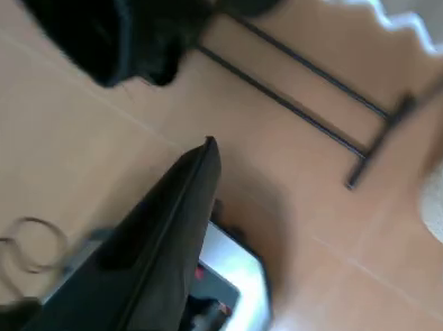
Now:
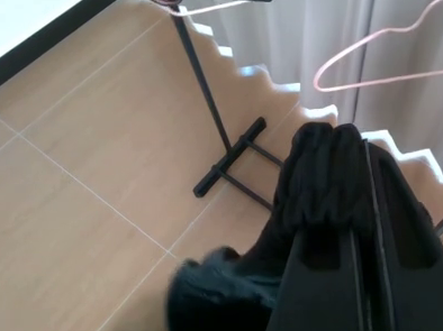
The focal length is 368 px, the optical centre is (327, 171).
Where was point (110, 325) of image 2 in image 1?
[106, 202]
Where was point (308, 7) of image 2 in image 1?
out of view
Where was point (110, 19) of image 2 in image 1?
out of view
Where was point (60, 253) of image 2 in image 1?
[38, 136]
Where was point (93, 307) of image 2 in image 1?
[86, 187]
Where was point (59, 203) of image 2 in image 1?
[23, 84]
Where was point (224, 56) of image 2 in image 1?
out of view
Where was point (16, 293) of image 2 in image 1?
[5, 176]
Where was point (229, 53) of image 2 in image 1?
out of view
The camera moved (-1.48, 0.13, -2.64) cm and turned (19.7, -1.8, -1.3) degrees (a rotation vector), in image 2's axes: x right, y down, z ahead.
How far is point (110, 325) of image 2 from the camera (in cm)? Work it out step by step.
In image 1: (106, 202)
Lens distortion: small
Corrected for the turn = (106, 202) rotated by (-19.7, 1.8, 1.3) degrees = (100, 331)
Disparity in x = 100 - 110 = -10 px
Pixels from centre = 100 - 327 = -227 px
Depth = (focal length * move right - pixels from centre * move ahead) / disparity = (368 * (-1.48) - (-227) * (-2.64)) / (-10) = (-544.64 - 599.28) / (-10) = -1143.92 / (-10) = 114.4 cm
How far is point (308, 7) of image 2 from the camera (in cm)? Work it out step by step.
In image 1: out of view, so can't triangulate
Depth by eye ~ 107.8 cm
